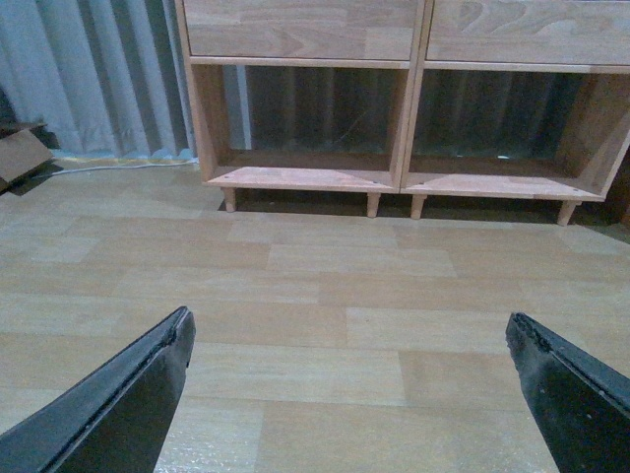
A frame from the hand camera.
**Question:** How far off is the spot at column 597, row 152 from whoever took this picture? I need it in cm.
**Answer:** About 118.0cm.

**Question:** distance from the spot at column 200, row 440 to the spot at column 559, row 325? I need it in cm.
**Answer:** About 74.6cm.

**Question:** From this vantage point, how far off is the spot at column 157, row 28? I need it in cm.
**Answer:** About 135.5cm.

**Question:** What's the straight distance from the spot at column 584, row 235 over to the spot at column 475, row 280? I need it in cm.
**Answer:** About 45.7cm.

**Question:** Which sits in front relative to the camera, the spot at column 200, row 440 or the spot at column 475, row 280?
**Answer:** The spot at column 200, row 440.

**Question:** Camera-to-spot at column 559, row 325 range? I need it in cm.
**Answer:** About 82.9cm.

